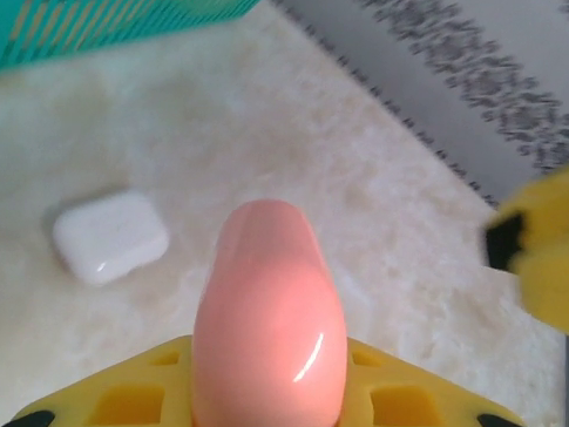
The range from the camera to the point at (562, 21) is 48 cm.
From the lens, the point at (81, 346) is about 22 cm away.
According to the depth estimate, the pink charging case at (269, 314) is 6 cm from the camera.
